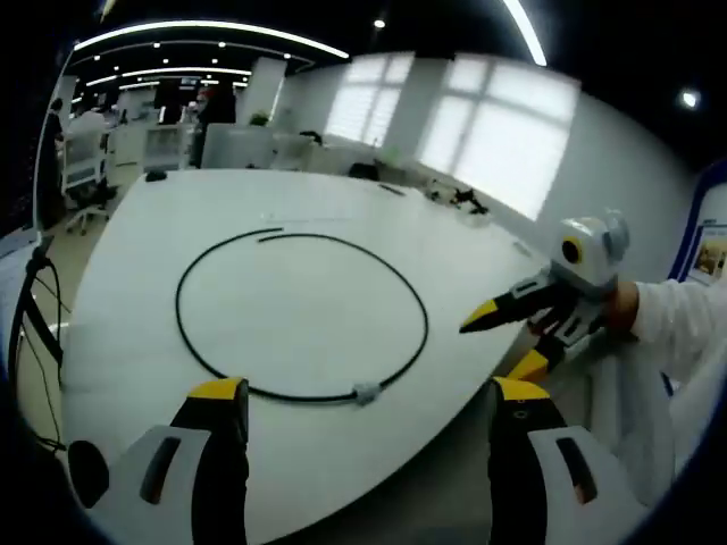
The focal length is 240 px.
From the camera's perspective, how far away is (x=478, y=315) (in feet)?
0.788

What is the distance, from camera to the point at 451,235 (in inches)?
39.18

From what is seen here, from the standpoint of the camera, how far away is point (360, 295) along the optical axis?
0.434 meters

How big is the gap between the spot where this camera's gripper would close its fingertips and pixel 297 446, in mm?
151

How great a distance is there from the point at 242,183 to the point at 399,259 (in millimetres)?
659

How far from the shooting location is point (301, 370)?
0.877 ft

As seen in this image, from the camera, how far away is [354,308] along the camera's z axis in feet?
1.309

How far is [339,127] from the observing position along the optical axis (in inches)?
137.61

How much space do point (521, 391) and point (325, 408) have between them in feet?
0.702

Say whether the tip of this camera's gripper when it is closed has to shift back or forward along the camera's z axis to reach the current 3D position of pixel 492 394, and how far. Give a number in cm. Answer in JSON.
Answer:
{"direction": "back", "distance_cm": 2.3}

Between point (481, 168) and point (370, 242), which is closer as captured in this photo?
point (370, 242)

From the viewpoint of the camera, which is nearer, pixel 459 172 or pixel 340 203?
pixel 340 203

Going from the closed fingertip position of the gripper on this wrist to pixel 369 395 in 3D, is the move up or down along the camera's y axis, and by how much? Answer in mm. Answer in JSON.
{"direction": "down", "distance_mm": 83}

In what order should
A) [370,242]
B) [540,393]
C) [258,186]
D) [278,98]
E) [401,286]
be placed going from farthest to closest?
[278,98]
[258,186]
[370,242]
[401,286]
[540,393]

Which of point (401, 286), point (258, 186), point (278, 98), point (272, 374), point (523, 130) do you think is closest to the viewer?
point (272, 374)

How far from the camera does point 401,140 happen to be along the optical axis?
274.6 cm

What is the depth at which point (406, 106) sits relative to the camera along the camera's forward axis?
2560 millimetres

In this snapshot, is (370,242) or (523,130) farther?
(523,130)

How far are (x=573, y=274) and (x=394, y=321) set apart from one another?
0.943 feet

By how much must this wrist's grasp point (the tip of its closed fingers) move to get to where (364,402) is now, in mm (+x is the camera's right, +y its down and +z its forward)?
(-7, 93, 140)

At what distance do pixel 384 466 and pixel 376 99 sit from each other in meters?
3.854

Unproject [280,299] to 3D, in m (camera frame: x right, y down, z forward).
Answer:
(-0.136, 0.039, 0.359)

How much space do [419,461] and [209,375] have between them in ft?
0.857

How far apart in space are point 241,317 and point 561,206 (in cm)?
247.8

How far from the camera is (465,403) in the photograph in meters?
0.286

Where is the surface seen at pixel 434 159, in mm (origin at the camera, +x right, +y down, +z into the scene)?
(786, -1340, 2494)

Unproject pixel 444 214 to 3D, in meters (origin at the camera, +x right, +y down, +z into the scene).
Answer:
(0.463, -0.361, 1.350)
